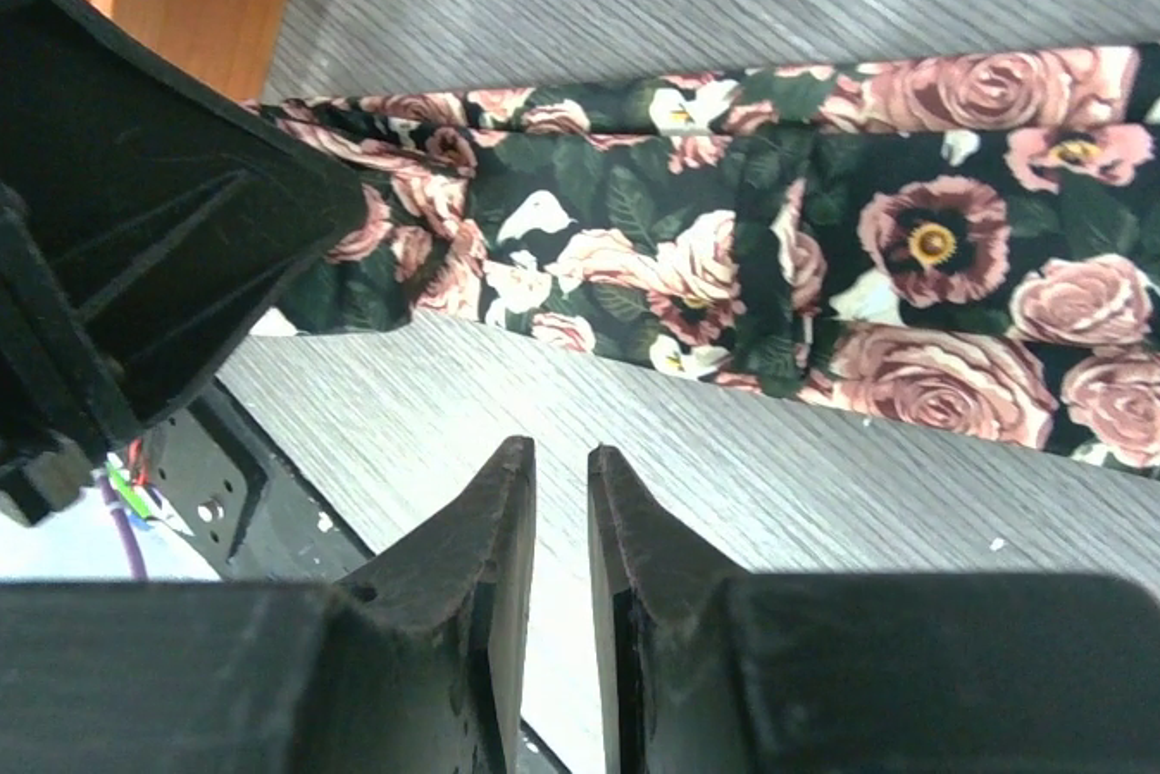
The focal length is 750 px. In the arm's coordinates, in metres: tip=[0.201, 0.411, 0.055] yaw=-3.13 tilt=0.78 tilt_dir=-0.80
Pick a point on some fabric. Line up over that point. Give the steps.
Fabric: at (976, 247)
Going straight down, the gripper lands at: (659, 394)
Gap right in the picture ≈ 0.066 m
Gap up in the picture ≈ 0.045 m
Picture right, in the arm's axes = (cos(yaw), sin(yaw)) = (cos(-3.13), sin(-3.13)) = (-1.000, -0.012)
Picture up, in the arm's axes = (-sin(yaw), cos(yaw)) = (0.012, -1.000)
Move = gap right × picture right + gap up × picture up = 0.066 × (-1.000, -0.012) + 0.045 × (0.012, -1.000) = (-0.065, -0.046) m
Target = tip + move = (0.201, 0.411) + (-0.065, -0.046) = (0.136, 0.365) m
Length of the move = √((-0.065)² + (-0.046)²) = 0.080 m
Lined up already (within 0.02 m)? 0.080 ≥ 0.02, so no
